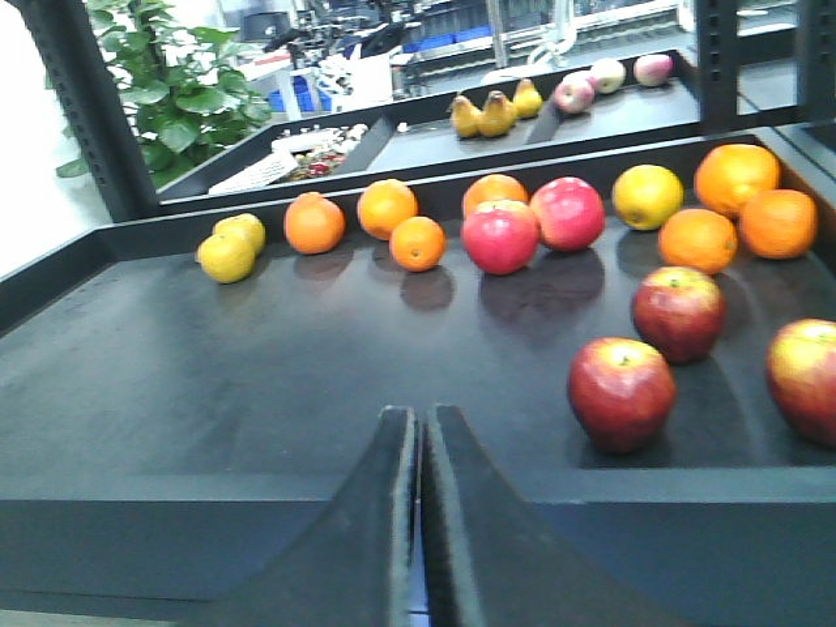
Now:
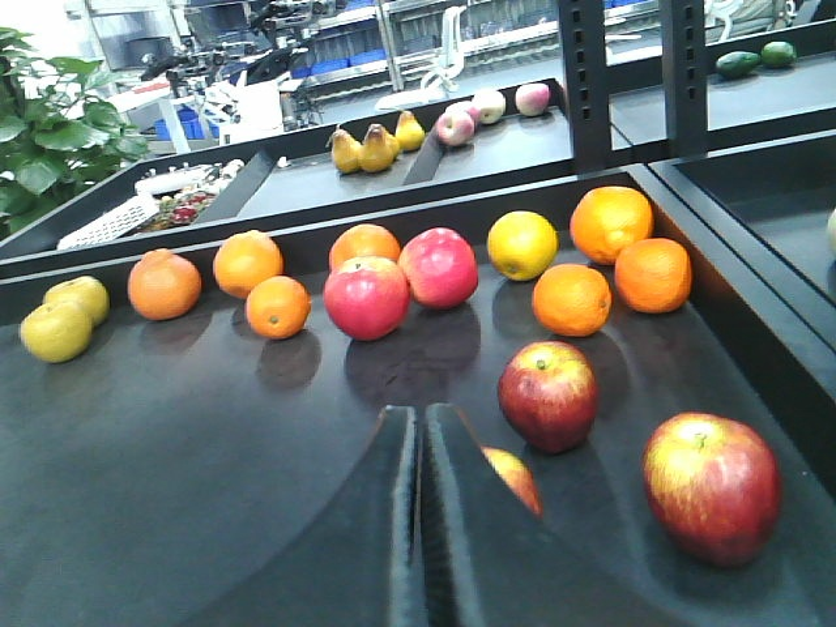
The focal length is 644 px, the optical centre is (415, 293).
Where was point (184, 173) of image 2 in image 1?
[315, 134]
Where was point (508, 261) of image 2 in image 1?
[633, 210]
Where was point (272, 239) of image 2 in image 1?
[408, 187]
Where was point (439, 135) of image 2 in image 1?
[557, 102]
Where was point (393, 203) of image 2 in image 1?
[518, 159]
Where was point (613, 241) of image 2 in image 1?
[738, 194]
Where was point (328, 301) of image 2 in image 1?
[466, 236]
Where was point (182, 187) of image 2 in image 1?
[313, 147]
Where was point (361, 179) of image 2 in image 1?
[479, 143]
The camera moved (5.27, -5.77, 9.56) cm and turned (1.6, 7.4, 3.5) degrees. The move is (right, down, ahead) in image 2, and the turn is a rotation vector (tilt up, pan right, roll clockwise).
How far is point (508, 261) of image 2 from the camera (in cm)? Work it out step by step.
In image 1: (633, 210)
Lens distortion: small
Without the rotation = (633, 210) rotated by (-1.6, -7.4, -3.5) degrees = (539, 221)
Parallax in y = 221 - 261 = -40 px
Pixels from centre = 221 - 293 = -72 px
Depth = (focal length * move down - pixels from centre * move ahead) / parallax = (644 * (-5.77) - (-72) * 9.56) / (-40) = (-3715.88 - (-688.32)) / (-40) = -3027.56 / (-40) = 75.7 cm
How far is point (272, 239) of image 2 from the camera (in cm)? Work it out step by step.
In image 1: (408, 187)
Lens distortion: small
Without the rotation = (408, 187) rotated by (-1.6, -7.4, -3.5) degrees = (318, 208)
Parallax in x = 318 - 272 = 46 px
Pixels from centre = 318 - 415 = -97 px
Depth = (focal length * move right - pixels from centre * move ahead) / parallax = (644 * 5.27 - (-97) * 9.56) / 46 = (3393.88 - (-927.32)) / 46 = 4321.2 / 46 = 93.9 cm
